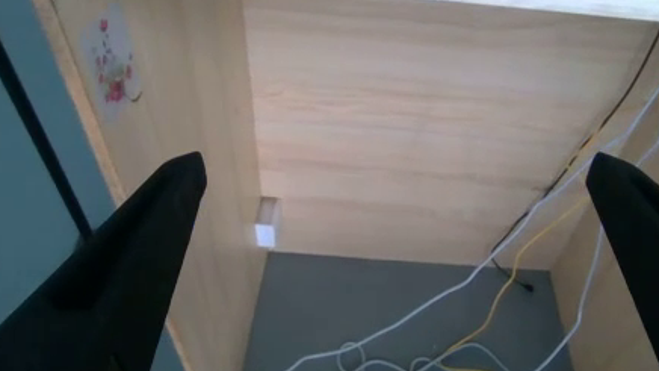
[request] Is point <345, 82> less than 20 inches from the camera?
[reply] Nope.
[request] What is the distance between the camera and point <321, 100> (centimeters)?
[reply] Approx. 96.3 centimeters.
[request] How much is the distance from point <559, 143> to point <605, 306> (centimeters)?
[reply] Approx. 35.5 centimeters.
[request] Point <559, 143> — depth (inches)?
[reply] Approx. 39.1 inches.
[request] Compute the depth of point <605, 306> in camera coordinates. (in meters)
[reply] Approx. 1.023 meters.
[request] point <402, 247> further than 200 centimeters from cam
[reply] Nope.
